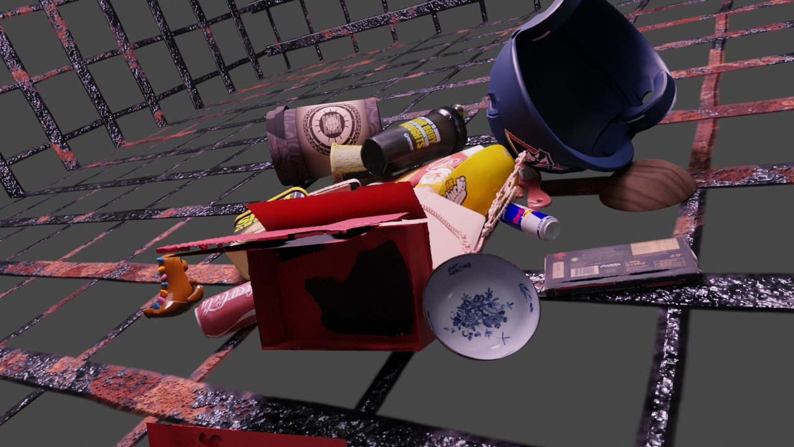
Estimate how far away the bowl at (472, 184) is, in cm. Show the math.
Edges: (499, 144), (462, 205)
Physical size parallel to the image plane ≈ 10.1 cm
Size in pixels = √((499 − 462)² + (205 − 144)²) = 71 px
Focal length ≈ 570 px
Distance = focal length × physical size ÷ size in pixels = 570 × 10.1 ÷ 71 = 81.1 cm
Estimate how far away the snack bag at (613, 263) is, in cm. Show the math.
Edges: (543, 276), (696, 257)
Physical size parallel to the image plane ≈ 16.6 cm
Size in pixels = √((696 − 543)² + (276 − 257)²) = 154 px
Distance = focal length × physical size ÷ size in pixels = 570 × 16.6 ÷ 154 = 61.4 cm
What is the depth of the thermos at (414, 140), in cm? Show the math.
Edges: (361, 160), (465, 124)
Physical size parallel to the image plane ≈ 20.2 cm
Size in pixels = √((465 − 361)² + (160 − 124)²) = 110 px
Distance = focal length × physical size ÷ size in pixels = 570 × 20.2 ÷ 110 = 104.7 cm
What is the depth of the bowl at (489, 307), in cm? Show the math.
Edges: (423, 306), (540, 306)
Physical size parallel to the image plane ≈ 11.8 cm
Size in pixels = 540 − 423 = 117 px
Distance = focal length × physical size ÷ size in pixels = 570 × 11.8 ÷ 117 = 57.5 cm
